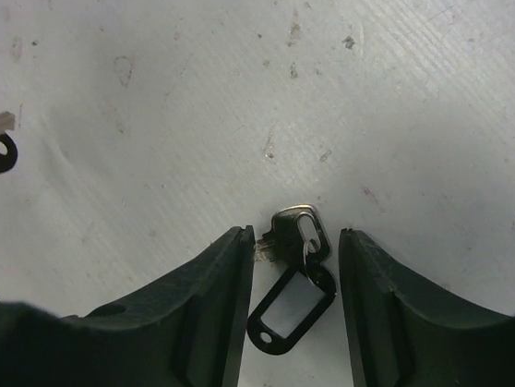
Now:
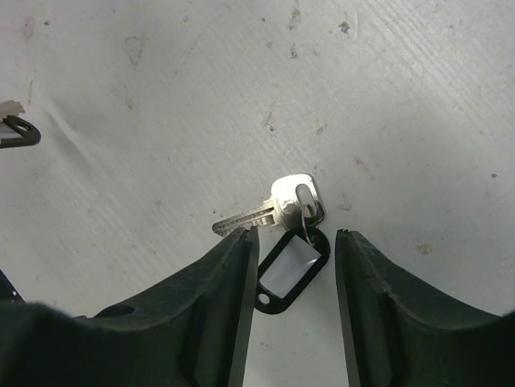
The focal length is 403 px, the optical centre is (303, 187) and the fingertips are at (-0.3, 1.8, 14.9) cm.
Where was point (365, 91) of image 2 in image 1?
[374, 114]
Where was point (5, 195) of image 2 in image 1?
out of view
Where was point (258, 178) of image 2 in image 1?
[258, 209]
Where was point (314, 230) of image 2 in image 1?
[319, 267]
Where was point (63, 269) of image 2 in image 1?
[58, 299]
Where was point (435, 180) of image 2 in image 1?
[453, 213]
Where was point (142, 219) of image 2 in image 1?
[137, 250]
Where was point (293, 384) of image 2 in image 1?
out of view
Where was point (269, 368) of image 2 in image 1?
out of view
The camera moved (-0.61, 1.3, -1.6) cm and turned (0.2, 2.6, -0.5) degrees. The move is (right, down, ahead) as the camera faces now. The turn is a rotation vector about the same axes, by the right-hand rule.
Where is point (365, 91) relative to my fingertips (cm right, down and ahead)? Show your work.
Match in image 1: (374, 114)
Lens distortion: small
With the camera's turn undone = (374, 114) rotated by (-0.2, -2.6, 0.5) degrees = (356, 116)
Parallax in y = 116 - 91 = 25 px
Pixels from centre = 116 - 187 = -71 px
Depth = (focal length * move down - pixels from centre * move ahead) / parallax = (403 * 1.3 - (-71) * (-1.6)) / 25 = (523.9 - 113.6) / 25 = 410.3 / 25 = 16.4 cm
Right of the camera = (x - centre x) * depth / focal length = (365 - 303) * 16.4 / 403 = 2.5 cm
Down from the camera = (y - centre y) * depth / focal length = (91 - 187) * 16.4 / 403 = -3.9 cm
From the fingertips = (right, down, depth) - fingertips = (2.5, -3.9, 16.4) - (-0.3, 1.8, 14.9) = (2.8, -5.7, 1.5) cm
If I closed now, would that point be between the fingertips? no
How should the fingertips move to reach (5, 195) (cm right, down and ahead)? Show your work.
Match in image 1: out of view, so can't triangulate
Estimated depth ≈ 21.2 cm
Right of the camera ≈ -16.0 cm
Down from the camera ≈ 0.4 cm
From the fingertips = (right, down, depth) - fingertips = (-16.0, 0.4, 21.2) - (-0.3, 1.8, 14.9) = (-15.7, -1.4, 6.3) cm
If I closed now, would that point be between the fingertips? no
